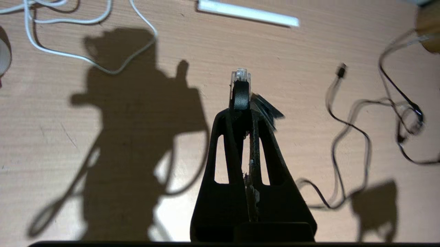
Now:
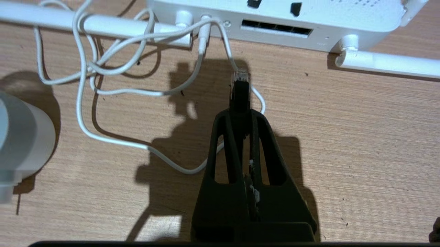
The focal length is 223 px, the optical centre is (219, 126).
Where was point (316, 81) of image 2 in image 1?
[188, 19]
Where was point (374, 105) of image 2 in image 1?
[222, 34]
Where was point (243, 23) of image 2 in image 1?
out of view
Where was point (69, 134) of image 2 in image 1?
[19, 51]
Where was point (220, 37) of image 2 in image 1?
out of view
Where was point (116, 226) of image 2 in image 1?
[70, 107]
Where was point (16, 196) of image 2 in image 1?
out of view
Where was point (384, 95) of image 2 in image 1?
[228, 29]
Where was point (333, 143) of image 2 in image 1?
[198, 56]
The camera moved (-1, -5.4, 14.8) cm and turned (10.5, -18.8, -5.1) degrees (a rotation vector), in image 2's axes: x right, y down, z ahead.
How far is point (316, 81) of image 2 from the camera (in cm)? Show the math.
Same point in image 1: (188, 19)
Lens distortion: small
With the camera's turn undone = (188, 19) rotated by (-10.5, 18.8, 5.1) degrees = (269, 66)
Parallax in x = 269 - 316 = -47 px
Pixels from centre = 269 - 219 = 50 px
Depth = (focal length * move right - pixels from centre * move ahead) / parallax = (223 * (-1) - 50 * 14.8) / (-47) = (-223 - 740) / (-47) = -963 / (-47) = 20.5 cm
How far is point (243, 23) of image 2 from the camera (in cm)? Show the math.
Same point in image 1: out of view, so can't triangulate
Depth ≈ 18.0 cm
